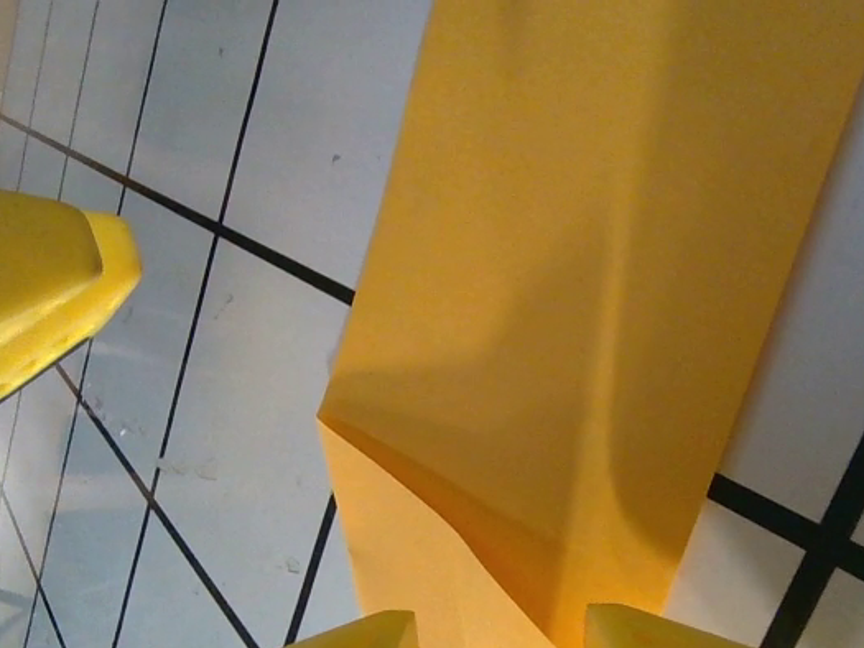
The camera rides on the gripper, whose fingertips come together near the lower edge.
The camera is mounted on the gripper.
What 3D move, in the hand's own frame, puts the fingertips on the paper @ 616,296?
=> right 2.0 cm, then up 4.0 cm, then forward 3.7 cm
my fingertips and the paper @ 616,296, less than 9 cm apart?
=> yes
